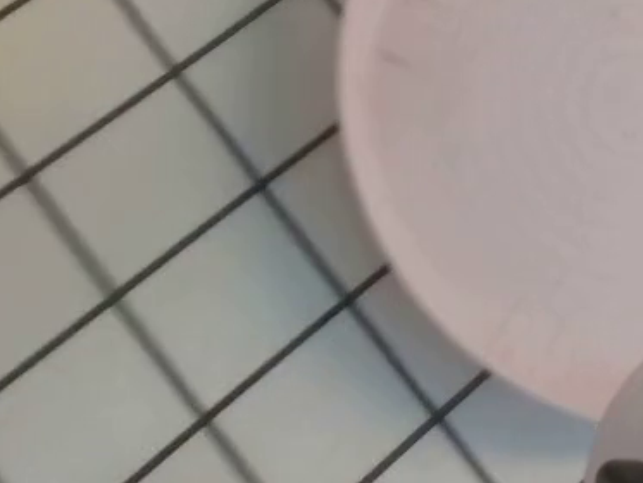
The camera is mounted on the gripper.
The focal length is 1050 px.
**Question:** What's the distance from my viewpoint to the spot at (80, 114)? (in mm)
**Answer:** 331 mm

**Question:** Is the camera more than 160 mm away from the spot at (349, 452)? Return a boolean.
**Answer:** True

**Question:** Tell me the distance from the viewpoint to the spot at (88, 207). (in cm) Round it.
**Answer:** 32 cm

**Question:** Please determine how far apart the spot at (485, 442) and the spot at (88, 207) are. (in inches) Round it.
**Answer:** 6 in

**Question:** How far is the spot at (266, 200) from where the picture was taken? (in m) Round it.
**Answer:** 0.33 m

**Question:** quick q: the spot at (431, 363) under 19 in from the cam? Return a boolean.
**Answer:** True

